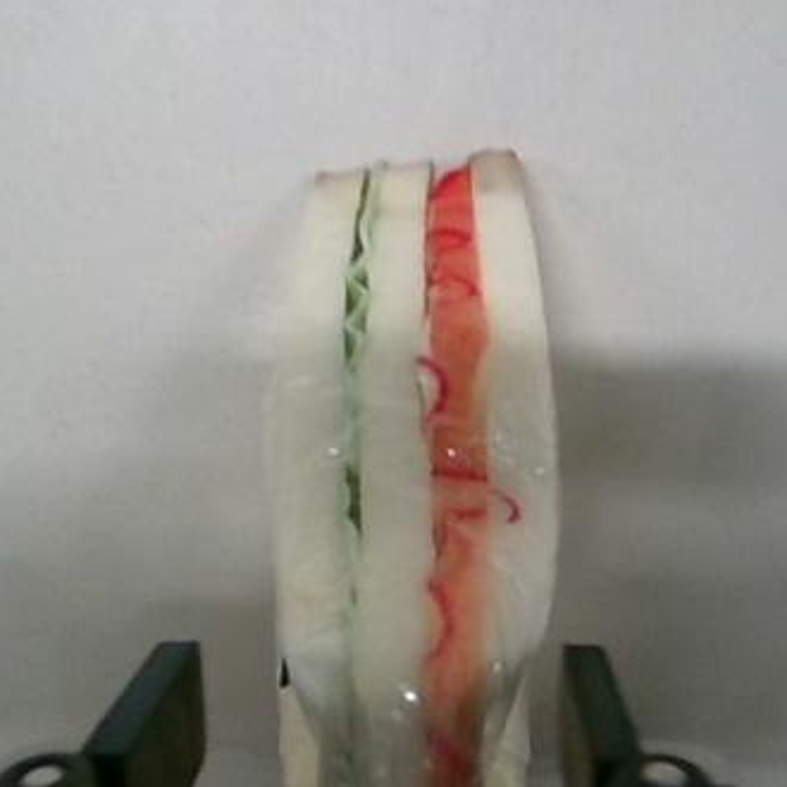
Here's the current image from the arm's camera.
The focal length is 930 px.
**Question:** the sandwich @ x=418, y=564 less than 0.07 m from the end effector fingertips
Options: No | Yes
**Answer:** Yes

